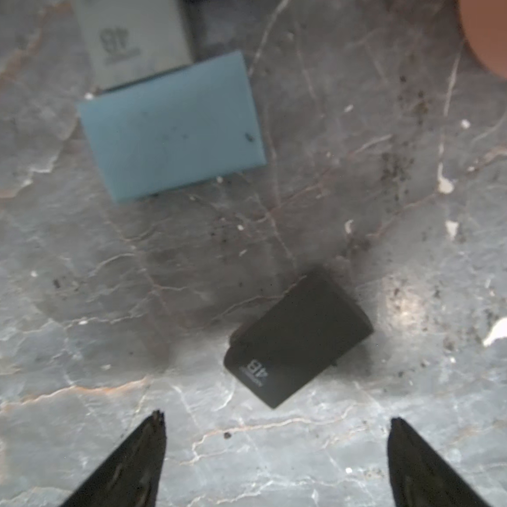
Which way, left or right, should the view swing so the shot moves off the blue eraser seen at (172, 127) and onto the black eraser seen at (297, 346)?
right

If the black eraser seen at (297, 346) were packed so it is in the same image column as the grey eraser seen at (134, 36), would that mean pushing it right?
no

